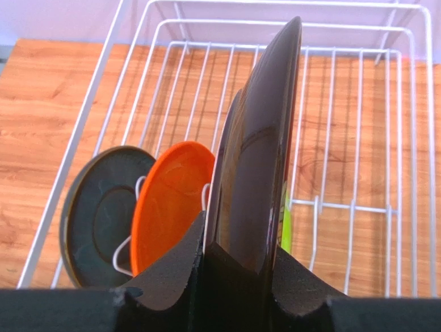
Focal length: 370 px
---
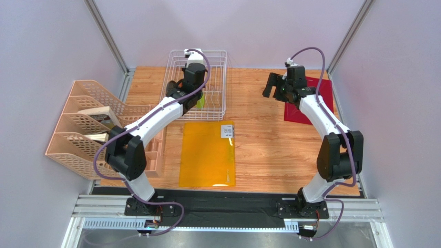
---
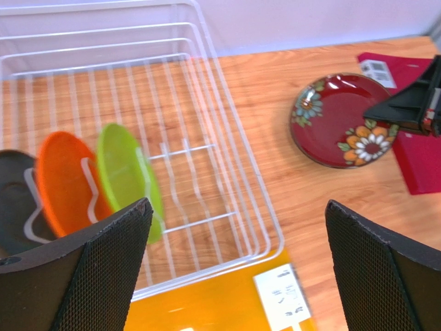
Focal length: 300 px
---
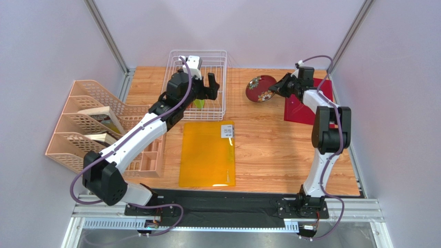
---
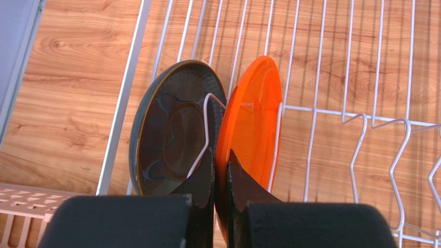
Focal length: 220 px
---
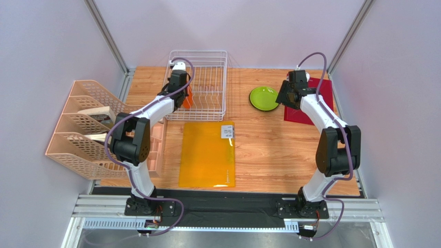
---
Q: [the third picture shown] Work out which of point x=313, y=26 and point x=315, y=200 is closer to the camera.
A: point x=315, y=200
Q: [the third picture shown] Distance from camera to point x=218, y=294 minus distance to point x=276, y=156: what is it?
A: approximately -0.106 m
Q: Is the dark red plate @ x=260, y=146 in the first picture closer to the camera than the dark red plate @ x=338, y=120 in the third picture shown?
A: yep
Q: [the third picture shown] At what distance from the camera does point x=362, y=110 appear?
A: approximately 0.477 m
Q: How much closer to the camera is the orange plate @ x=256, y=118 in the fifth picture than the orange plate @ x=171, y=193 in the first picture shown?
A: 0.091 m
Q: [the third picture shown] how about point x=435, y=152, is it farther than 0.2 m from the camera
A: yep
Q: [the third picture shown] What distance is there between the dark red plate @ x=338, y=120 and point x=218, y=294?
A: approximately 0.329 m
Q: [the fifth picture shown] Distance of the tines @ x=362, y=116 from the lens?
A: approximately 0.248 m
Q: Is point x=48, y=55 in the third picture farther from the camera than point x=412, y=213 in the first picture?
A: yep
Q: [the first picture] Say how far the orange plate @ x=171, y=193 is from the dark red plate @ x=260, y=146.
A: approximately 0.198 m
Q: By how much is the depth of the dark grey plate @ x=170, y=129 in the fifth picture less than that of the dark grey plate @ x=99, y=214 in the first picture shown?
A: 0.132 m
